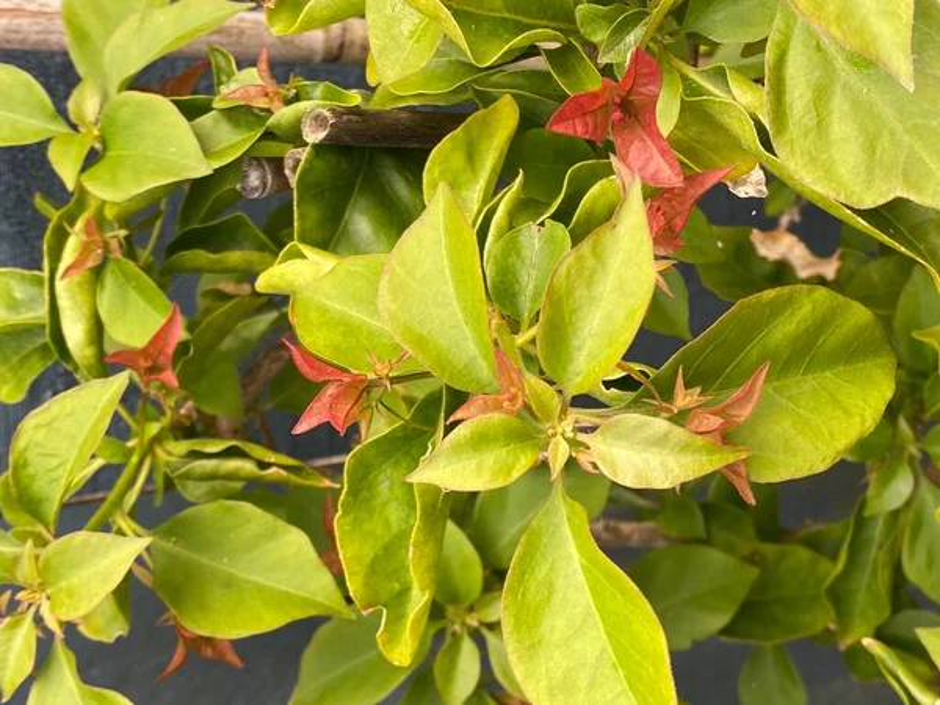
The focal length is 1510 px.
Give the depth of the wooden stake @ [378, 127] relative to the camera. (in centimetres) 61.7 centimetres
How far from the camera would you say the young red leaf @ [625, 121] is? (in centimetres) 53.9 centimetres
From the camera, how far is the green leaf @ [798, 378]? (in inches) 21.7 inches
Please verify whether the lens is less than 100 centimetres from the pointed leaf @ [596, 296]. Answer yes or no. Yes
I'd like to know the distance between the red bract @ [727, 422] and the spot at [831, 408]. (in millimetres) 53 millimetres
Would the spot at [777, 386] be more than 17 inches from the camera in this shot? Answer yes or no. Yes
